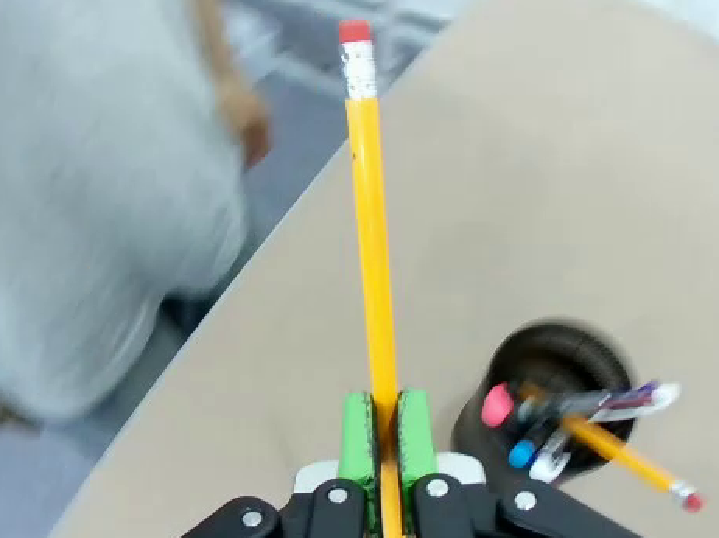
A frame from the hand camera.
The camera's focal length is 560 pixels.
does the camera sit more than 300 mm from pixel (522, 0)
Yes
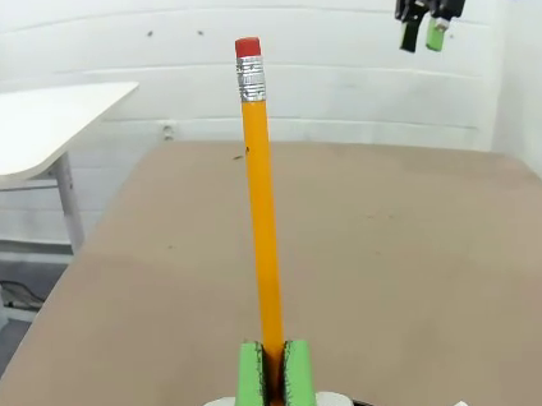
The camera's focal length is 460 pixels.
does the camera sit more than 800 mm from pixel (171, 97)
Yes
